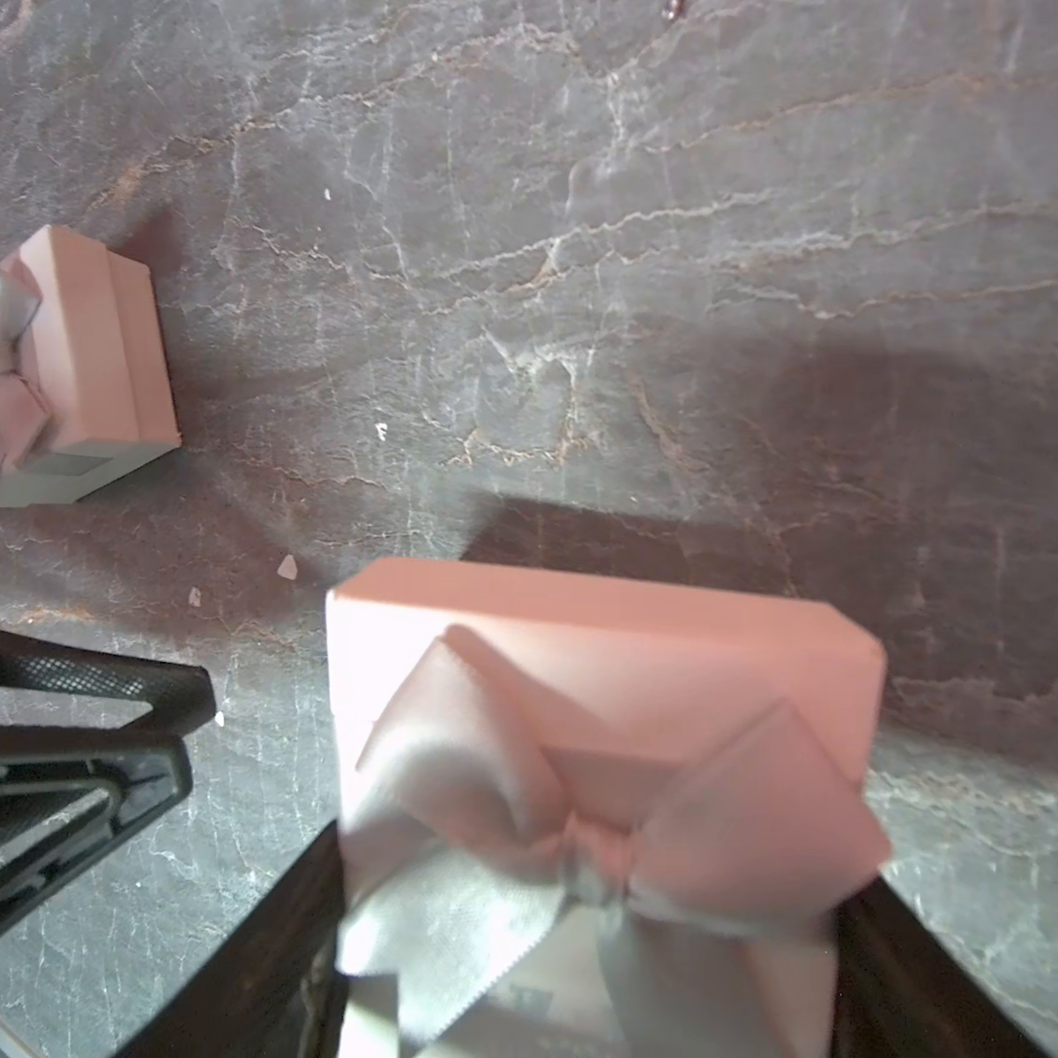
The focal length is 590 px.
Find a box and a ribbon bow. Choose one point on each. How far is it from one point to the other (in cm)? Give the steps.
Box: pixel (89, 350), depth ≈ 20.5 cm
Ribbon bow: pixel (759, 839), depth ≈ 7.1 cm
Difference in the image plane ≈ 20.8 cm
Depth difference = 20.5 - 7.1 = 13.4 cm
Distance = sqrt(difference in the image plane^2 + depth difference^2) = sqrt(20.8^2 + 13.4^2) = 24.7 cm
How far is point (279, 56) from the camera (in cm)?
21.2
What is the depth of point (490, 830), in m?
0.07
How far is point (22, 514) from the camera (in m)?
0.27
